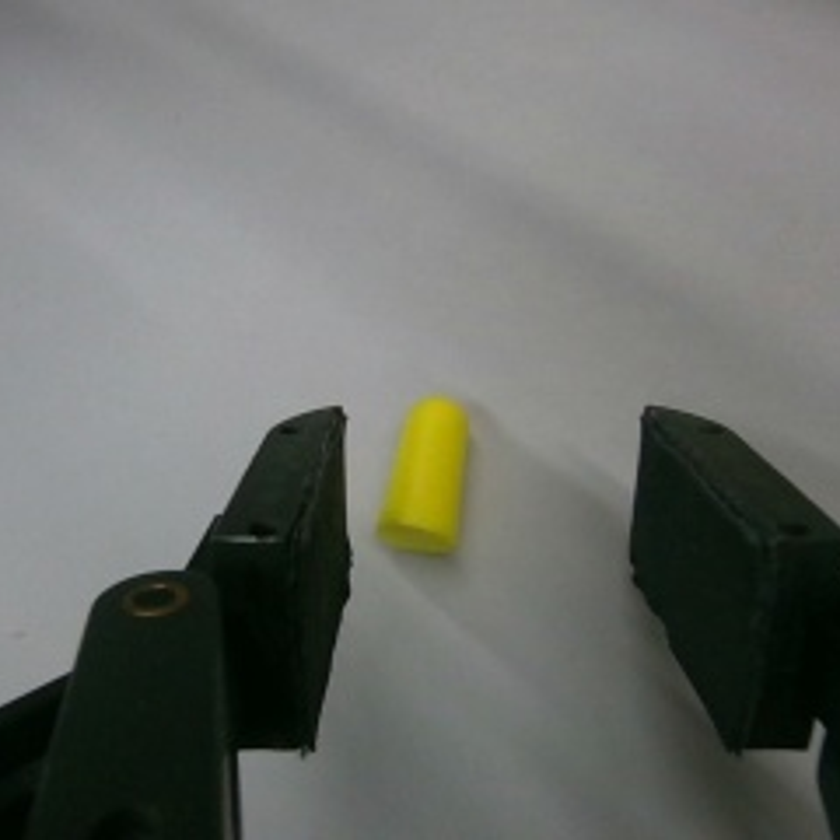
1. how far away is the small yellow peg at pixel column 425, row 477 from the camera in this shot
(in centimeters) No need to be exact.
Close to 12 centimeters.
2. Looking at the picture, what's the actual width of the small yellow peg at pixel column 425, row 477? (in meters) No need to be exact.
I'd estimate 0.01 meters.
